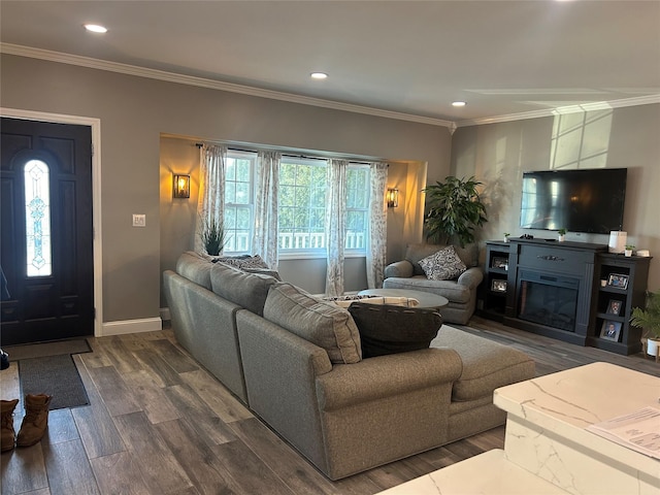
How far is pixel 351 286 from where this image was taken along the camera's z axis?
702 centimetres

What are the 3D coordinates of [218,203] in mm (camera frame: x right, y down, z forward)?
(-1301, -509, 5562)

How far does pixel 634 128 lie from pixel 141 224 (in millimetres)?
5270

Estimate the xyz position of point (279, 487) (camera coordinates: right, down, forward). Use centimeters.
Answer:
(-25, 121, 242)

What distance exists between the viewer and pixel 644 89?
4660mm

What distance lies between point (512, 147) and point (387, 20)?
377 cm

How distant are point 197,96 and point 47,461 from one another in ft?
12.1

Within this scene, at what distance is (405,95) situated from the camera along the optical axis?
17.5 feet

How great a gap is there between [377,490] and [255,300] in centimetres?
133

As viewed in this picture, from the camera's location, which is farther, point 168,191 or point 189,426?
point 168,191

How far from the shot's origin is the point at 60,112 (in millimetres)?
4375

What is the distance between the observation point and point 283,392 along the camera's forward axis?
2.69 metres

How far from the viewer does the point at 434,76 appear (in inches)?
177

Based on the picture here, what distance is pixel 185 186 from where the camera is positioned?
539 centimetres

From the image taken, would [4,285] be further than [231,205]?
No

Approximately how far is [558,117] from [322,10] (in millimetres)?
3922

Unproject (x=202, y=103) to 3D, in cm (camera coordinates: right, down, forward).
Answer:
(-135, -153, 508)

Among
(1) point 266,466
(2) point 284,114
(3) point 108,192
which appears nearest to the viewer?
(1) point 266,466

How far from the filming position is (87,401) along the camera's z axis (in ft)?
10.9

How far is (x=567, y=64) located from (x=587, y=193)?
6.39 ft

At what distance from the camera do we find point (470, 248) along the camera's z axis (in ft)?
21.6

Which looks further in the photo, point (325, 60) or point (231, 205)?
point (231, 205)

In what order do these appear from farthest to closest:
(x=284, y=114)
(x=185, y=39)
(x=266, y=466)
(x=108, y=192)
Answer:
(x=284, y=114)
(x=108, y=192)
(x=185, y=39)
(x=266, y=466)
